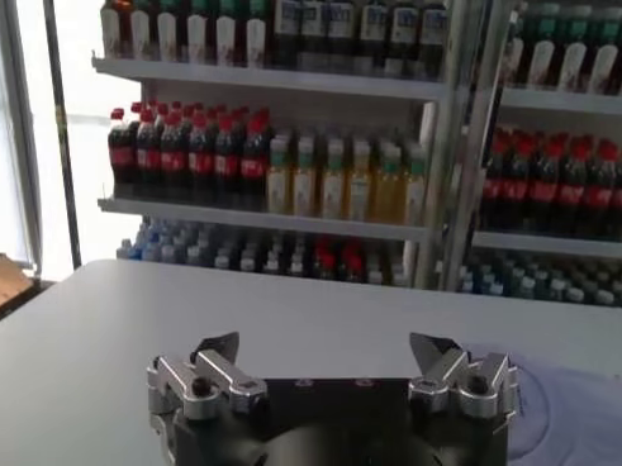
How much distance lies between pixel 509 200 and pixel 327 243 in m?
0.514

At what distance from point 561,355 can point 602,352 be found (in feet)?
0.180

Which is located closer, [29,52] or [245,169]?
[245,169]

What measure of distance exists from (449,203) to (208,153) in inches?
24.46

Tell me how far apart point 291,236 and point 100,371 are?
39.74 inches

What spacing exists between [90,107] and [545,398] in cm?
182.4

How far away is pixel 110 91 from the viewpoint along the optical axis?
64.68 inches

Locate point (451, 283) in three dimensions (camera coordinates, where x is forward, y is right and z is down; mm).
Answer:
(1035, 348, 124)

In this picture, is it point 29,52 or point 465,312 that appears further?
point 29,52

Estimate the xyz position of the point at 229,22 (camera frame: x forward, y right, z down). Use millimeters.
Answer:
(1005, -197, -511)

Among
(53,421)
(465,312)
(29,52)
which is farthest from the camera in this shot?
(29,52)

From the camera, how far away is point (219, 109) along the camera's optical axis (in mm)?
1242

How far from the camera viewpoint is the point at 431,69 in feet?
3.411

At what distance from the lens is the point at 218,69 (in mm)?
1020

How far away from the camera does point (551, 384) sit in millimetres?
430

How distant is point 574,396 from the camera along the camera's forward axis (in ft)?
1.357

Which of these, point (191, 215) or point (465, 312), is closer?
point (465, 312)

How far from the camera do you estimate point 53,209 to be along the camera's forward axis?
1.883m

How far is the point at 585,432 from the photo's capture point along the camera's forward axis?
369mm

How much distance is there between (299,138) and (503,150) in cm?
52.8

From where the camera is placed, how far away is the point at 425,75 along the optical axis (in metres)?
1.043

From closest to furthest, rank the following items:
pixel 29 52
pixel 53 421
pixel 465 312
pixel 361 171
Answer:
pixel 53 421 → pixel 465 312 → pixel 361 171 → pixel 29 52

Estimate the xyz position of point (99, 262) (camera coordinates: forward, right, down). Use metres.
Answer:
(0.599, -0.309, 0.043)
